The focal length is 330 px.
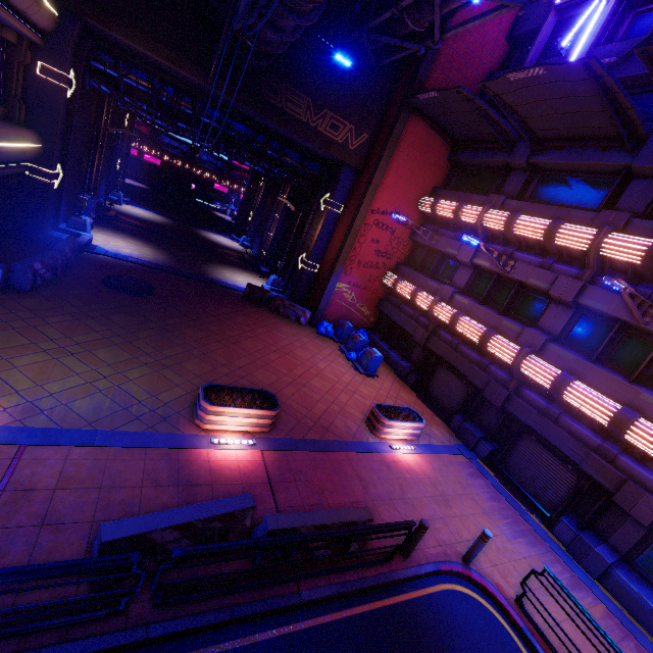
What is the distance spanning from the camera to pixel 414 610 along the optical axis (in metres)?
6.80

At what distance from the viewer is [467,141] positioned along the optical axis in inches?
672

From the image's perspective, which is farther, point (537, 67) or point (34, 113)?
point (34, 113)

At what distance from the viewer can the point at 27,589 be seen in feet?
13.0

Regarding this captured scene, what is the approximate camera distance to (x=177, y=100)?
1741cm

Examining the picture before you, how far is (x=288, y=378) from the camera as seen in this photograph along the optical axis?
13062 millimetres

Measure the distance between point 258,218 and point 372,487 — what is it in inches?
1229

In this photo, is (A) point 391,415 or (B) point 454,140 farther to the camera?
(B) point 454,140

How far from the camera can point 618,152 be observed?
37.3ft

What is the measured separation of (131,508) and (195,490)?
4.04ft

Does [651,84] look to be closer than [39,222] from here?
Yes

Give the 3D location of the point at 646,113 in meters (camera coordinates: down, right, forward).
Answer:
(-7.50, 11.27, 11.51)

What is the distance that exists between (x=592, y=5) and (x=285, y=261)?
2039 centimetres

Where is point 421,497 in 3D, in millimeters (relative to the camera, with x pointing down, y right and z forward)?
(5124, 2860, 9789)

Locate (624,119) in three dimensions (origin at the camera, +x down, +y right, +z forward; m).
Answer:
(-6.59, 9.52, 10.41)

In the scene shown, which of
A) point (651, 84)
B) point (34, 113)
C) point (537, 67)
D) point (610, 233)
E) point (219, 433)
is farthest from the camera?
point (34, 113)

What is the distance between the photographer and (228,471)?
782cm

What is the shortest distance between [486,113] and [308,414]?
14.3 meters

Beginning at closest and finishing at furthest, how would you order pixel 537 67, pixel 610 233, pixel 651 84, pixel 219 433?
pixel 219 433 → pixel 537 67 → pixel 610 233 → pixel 651 84

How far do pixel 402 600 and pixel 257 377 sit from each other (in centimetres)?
781

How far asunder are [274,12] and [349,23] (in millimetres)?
9536

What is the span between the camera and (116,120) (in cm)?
2691

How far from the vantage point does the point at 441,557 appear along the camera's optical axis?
8.05 metres
